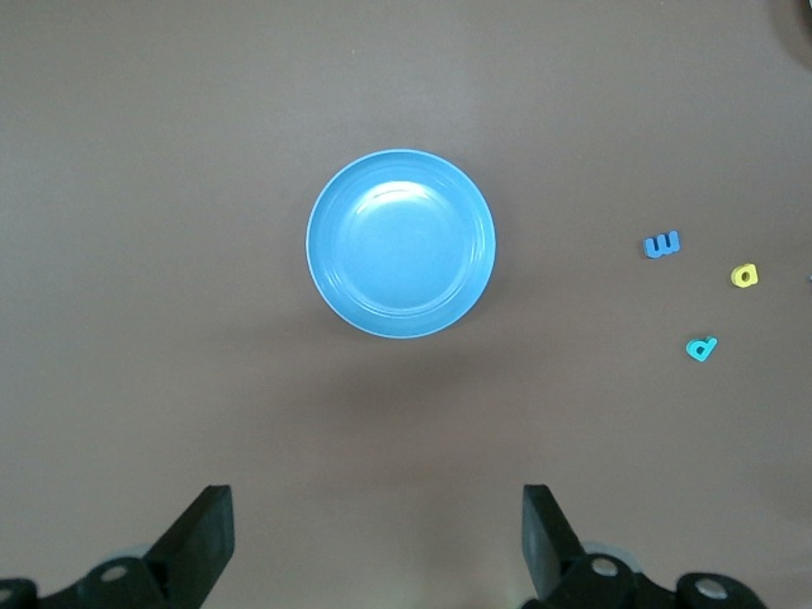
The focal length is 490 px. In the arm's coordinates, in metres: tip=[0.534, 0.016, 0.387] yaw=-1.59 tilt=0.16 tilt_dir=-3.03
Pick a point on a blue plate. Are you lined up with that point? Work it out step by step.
Blue plate: at (401, 237)
Where the gripper would land: (392, 279)
Gap right in the image ≈ 0.011 m
Gap up in the image ≈ 0.045 m
Image right, in the arm's axes = (cos(yaw), sin(yaw)) = (cos(-1.59), sin(-1.59)) = (-0.019, -1.000)
Image up, in the arm's axes = (-sin(yaw), cos(yaw)) = (1.000, -0.019)
Move = gap right * image right + gap up * image up = 0.011 * (-0.019, -1.000) + 0.045 * (1.000, -0.019) = (0.045, -0.012) m
Target = tip + move = (0.534, 0.016) + (0.045, -0.012) = (0.579, 0.004) m
Length of the move = sqrt(0.045^2 + (-0.012)^2) = 0.047 m
Lined up (within 0.02 m)? 0.047 >= 0.02, so no
